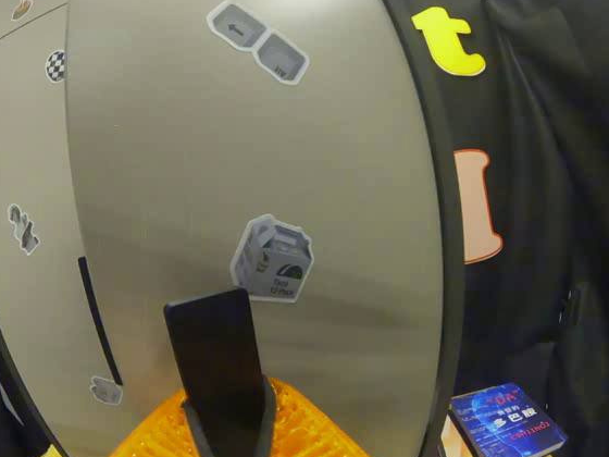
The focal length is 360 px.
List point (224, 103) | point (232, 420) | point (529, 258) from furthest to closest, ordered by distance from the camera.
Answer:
point (529, 258) > point (224, 103) > point (232, 420)

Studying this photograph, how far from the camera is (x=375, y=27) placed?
5.15 inches

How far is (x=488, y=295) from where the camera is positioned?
661mm

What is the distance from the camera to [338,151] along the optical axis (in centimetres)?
13.7

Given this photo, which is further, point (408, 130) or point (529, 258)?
point (529, 258)

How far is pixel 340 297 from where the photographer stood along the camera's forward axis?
0.472 feet

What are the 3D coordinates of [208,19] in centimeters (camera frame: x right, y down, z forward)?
(-3.7, -10.7, 12.6)

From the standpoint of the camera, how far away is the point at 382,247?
0.467ft

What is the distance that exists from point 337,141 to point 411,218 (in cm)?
4.6

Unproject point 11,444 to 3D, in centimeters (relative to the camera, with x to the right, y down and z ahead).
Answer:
(-45.9, 41.5, 31.1)

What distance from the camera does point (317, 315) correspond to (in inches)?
5.67

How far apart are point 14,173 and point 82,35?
0.093m

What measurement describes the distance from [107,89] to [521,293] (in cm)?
83.2

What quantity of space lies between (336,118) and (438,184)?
0.052 m

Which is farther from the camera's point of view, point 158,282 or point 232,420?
point 158,282

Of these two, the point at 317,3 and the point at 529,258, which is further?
the point at 529,258

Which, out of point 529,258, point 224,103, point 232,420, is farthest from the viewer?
point 529,258

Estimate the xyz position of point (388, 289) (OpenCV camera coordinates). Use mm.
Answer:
(37, 29, 145)

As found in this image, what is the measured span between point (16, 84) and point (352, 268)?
0.699 feet

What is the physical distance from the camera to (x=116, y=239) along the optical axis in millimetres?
134

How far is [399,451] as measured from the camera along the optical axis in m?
0.158

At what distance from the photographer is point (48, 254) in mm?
145

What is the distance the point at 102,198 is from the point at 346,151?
0.105 meters
